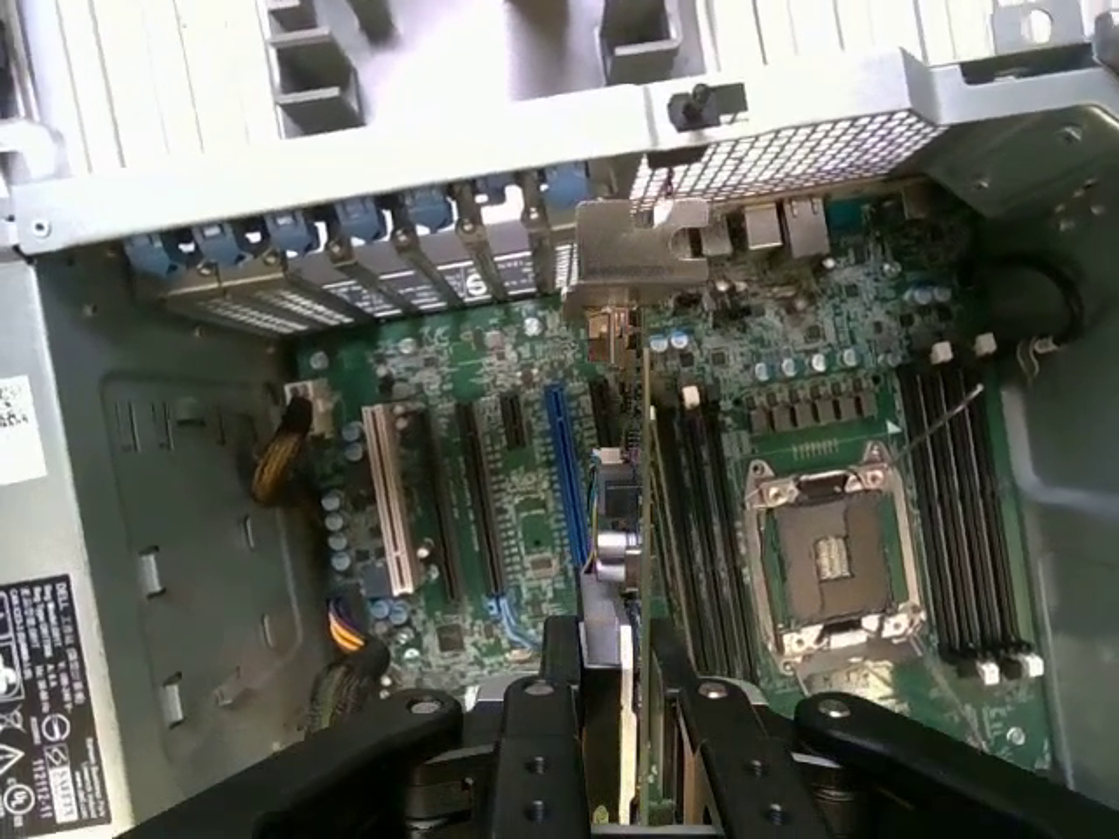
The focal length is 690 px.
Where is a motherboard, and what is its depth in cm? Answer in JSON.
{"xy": [836, 549], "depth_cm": 31.9}
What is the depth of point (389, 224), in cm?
20.9
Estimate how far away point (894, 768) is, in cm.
8.9
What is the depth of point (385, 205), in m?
0.206
